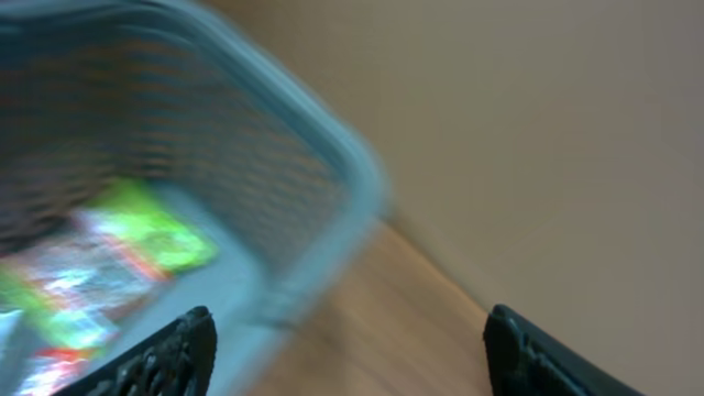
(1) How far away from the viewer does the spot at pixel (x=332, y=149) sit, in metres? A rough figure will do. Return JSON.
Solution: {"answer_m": 0.33}
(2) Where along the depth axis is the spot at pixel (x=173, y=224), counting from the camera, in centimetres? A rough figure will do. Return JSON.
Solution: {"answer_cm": 45}
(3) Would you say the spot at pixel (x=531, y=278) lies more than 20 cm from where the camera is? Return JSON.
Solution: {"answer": true}
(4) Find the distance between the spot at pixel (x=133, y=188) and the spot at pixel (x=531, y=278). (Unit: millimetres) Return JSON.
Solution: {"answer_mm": 592}
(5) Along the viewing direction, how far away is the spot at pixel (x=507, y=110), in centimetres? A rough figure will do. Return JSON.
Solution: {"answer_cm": 46}
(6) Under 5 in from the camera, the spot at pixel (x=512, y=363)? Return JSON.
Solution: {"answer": true}
